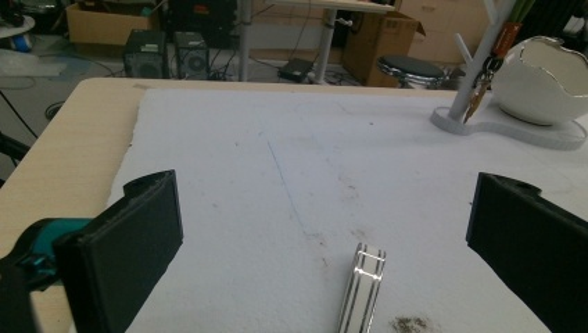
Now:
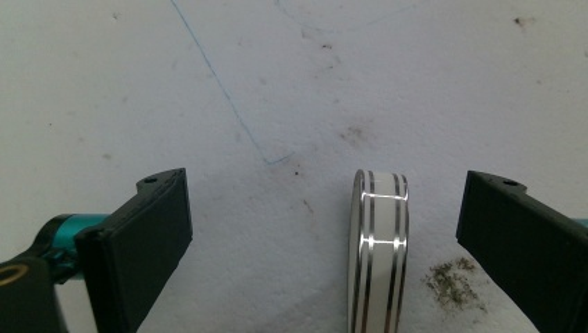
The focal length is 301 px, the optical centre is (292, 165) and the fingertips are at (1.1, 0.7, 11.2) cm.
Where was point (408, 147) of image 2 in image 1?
[392, 249]
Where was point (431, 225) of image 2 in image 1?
[400, 295]
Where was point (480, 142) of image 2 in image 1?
[439, 258]
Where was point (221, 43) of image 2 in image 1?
[291, 171]
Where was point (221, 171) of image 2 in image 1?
[276, 230]
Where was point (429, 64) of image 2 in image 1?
[412, 211]
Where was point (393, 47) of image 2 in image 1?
[391, 197]
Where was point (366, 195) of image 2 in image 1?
[361, 253]
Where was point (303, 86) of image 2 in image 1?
[334, 202]
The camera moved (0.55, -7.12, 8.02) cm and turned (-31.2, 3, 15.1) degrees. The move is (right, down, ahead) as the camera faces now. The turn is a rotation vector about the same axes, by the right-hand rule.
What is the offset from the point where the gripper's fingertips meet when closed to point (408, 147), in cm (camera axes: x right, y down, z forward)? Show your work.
Same point in image 1: (392, 249)
Lens distortion: small
With the camera's turn undone = (392, 249) rotated by (31.2, -3, -15.1) degrees = (373, 55)
Parallax in y = 55 − 147 = -92 px
Pixels from centre = 55 − 165 = -110 px
Depth = (focal length × move down − pixels from centre × move ahead) / parallax = (301 × (-7.12) − (-110) × 8.02) / (-92) = (-2143.12 − (-882.2)) / (-92) = -1260.92 / (-92) = 13.7 cm
Right of the camera = (x − centre x) × depth / focal length = (408 − 292) × 13.7 / 301 = 5.3 cm
Down from the camera = (y − centre y) × depth / focal length = (147 − 165) × 13.7 / 301 = -0.8 cm
From the fingertips = (right, down, depth) − fingertips = (5.3, -0.8, 13.7) − (1.1, 0.7, 11.2) = (4.2, -1.5, 2.5) cm
Between the fingers? no
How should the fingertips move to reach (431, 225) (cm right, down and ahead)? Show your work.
Same point in image 1: (400, 295)
Lens distortion: small
With the camera's turn undone = (400, 295) rotated by (31.2, -3, -15.1) degrees = (384, 97)
Parallax in y = 97 − 225 = -128 px
Pixels from centre = 97 − 165 = -68 px
Depth = (focal length × move down − pixels from centre × move ahead) / parallax = (301 × (-7.12) − (-68) × 8.02) / (-128) = (-2143.12 − (-545.36)) / (-128) = -1597.76 / (-128) = 12.5 cm
Right of the camera = (x − centre x) × depth / focal length = (431 − 292) × 12.5 / 301 = 5.8 cm
Down from the camera = (y − centre y) × depth / focal length = (225 − 165) × 12.5 / 301 = 2.5 cm
From the fingertips = (right, down, depth) − fingertips = (5.8, 2.5, 12.5) − (1.1, 0.7, 11.2) = (4.7, 1.8, 1.3) cm
Between the fingers? no
